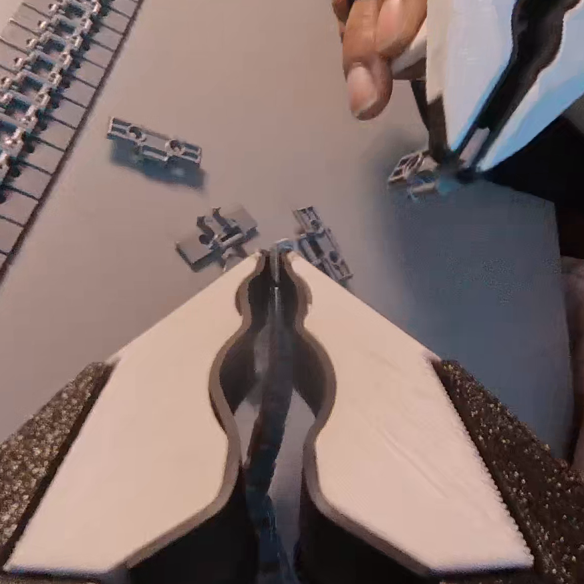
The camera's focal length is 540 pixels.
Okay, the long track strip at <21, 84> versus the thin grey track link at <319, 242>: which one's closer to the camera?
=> The long track strip
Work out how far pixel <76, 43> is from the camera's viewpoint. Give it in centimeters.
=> 21.9cm
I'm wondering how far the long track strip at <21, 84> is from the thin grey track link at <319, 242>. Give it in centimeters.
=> 13.0cm
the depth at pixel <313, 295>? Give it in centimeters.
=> 11.7cm
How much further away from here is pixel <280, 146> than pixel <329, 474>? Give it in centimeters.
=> 18.7cm
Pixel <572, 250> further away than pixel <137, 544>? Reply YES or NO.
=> YES
